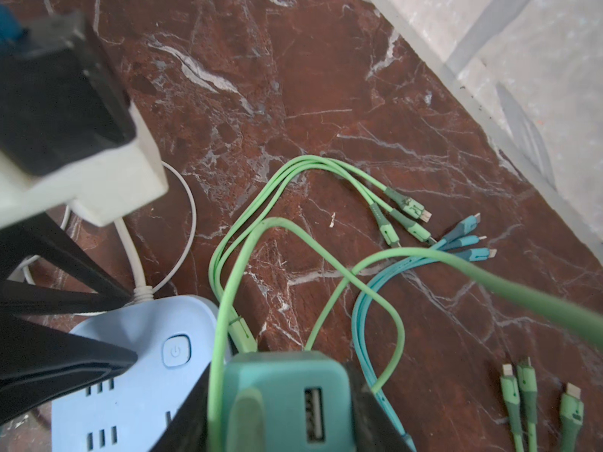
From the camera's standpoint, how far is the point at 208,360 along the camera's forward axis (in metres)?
0.14

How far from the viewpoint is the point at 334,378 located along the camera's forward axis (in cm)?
7.6

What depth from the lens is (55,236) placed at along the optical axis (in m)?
0.11

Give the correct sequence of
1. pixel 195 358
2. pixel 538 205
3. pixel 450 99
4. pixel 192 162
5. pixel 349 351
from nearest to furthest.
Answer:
pixel 195 358 → pixel 349 351 → pixel 192 162 → pixel 538 205 → pixel 450 99

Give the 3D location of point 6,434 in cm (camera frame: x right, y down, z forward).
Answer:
(-18.9, 12.6, 14.5)

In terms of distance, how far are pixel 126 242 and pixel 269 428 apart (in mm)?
170

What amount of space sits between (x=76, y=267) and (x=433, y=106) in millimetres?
291

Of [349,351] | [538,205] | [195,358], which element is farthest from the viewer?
[538,205]

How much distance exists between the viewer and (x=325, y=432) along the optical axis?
70 millimetres

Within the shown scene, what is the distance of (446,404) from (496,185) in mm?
163

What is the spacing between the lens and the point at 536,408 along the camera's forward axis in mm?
180

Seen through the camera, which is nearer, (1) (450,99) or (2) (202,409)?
(2) (202,409)

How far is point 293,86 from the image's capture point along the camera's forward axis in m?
0.23

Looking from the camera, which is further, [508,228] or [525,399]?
[508,228]

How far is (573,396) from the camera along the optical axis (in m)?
0.19

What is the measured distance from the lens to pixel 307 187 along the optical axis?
210mm

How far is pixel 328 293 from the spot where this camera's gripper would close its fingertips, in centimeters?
10.1

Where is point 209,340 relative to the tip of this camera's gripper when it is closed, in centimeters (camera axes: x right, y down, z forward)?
(-4.4, 1.2, 5.2)

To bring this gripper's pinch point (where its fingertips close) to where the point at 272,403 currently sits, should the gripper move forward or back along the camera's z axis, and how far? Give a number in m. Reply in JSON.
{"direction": "back", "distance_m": 0.023}

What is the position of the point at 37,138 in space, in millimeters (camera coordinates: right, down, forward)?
(-64, -20, 56)

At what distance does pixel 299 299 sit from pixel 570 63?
26.0 cm

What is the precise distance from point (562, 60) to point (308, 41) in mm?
198

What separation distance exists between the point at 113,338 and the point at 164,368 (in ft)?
0.12

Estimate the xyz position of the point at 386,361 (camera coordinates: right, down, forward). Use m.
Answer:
(0.057, 0.088, 0.183)

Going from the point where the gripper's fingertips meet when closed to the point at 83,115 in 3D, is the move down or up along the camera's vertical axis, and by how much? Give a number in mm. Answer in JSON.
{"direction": "up", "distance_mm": 76}

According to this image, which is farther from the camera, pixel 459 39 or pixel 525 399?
pixel 459 39

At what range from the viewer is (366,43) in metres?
0.26
